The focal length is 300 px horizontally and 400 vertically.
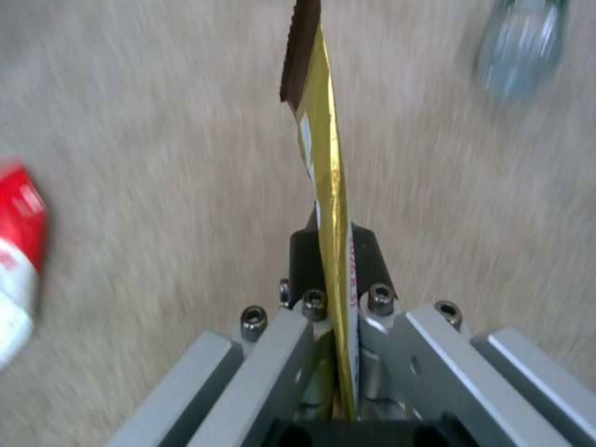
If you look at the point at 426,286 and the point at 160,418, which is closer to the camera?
the point at 160,418

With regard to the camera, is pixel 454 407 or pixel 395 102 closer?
pixel 454 407

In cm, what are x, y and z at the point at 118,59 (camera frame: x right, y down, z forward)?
(-18.2, -12.5, 30.1)

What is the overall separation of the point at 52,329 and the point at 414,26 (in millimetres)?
384

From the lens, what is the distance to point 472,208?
9.96 inches

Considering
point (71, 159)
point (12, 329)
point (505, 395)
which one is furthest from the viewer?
point (71, 159)

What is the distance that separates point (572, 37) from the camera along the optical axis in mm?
310

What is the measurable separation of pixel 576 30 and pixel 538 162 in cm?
14.1

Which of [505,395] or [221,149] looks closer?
[505,395]

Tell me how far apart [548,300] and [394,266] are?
0.386ft

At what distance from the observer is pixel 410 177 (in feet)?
0.86

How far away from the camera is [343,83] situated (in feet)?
0.96

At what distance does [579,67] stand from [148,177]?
419 mm

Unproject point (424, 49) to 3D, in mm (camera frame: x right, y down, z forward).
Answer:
(127, -134, 305)

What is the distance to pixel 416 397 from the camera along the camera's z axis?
0.08 metres

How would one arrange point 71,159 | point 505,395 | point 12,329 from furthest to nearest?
point 71,159 > point 12,329 > point 505,395

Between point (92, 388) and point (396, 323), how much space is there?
22.5cm

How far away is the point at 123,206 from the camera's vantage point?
0.25 metres

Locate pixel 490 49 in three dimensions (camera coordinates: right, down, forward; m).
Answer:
(0.164, -0.114, 0.259)

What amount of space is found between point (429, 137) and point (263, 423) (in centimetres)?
26.2

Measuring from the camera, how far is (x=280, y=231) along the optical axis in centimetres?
24.7

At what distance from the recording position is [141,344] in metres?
0.22

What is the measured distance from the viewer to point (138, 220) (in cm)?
25.0
